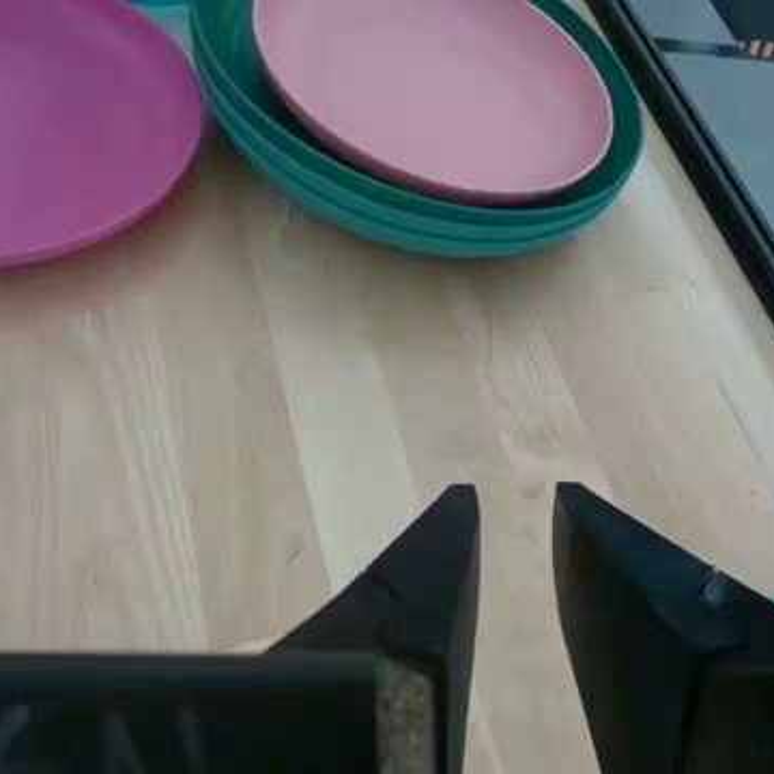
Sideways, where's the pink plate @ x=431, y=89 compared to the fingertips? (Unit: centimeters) left 1.9 cm
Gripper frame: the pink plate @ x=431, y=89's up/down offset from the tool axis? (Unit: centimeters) up 7.7 cm
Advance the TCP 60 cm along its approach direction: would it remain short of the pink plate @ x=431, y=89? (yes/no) no
